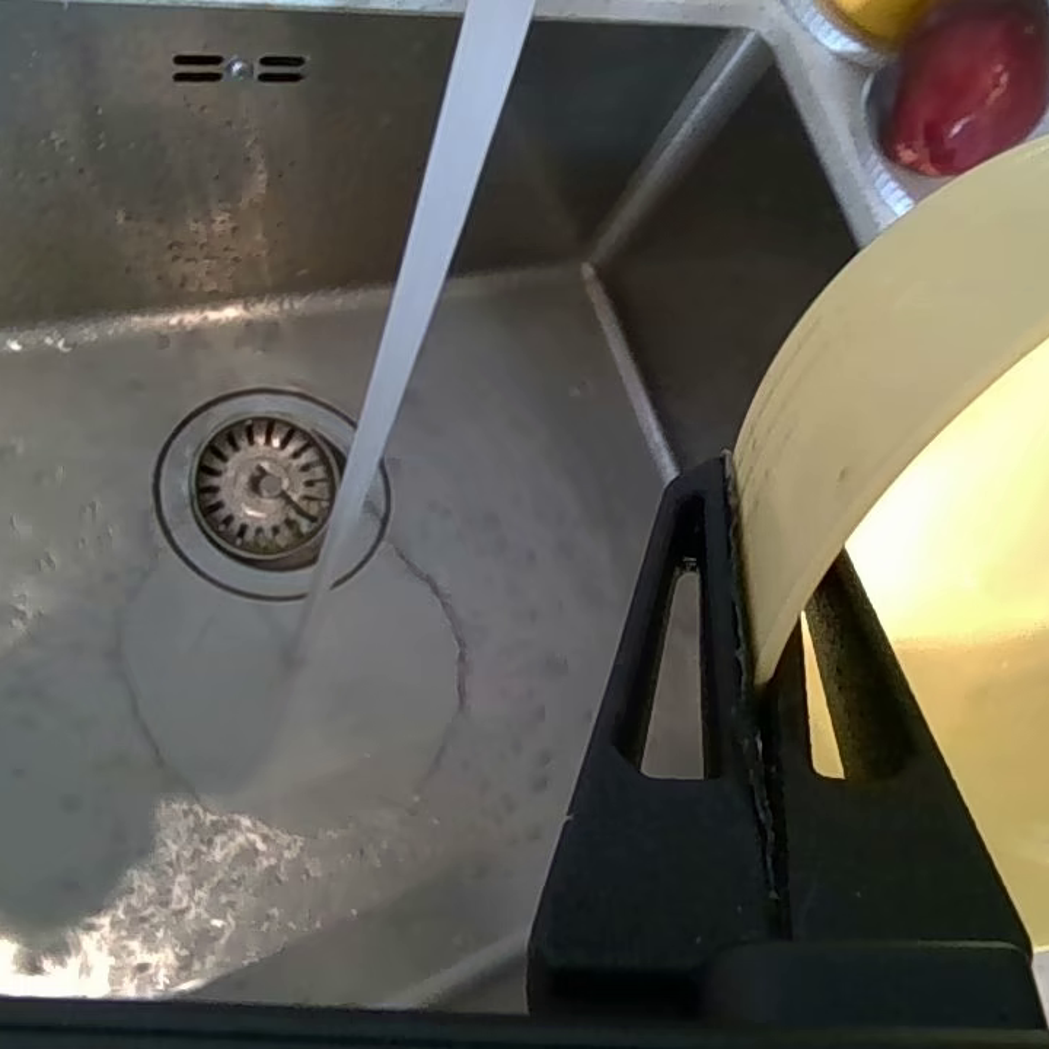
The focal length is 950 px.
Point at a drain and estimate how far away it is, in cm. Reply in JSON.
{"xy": [246, 478], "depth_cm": 48.5}
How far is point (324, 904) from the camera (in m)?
0.439
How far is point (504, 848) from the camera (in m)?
0.485
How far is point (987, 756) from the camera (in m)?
0.168
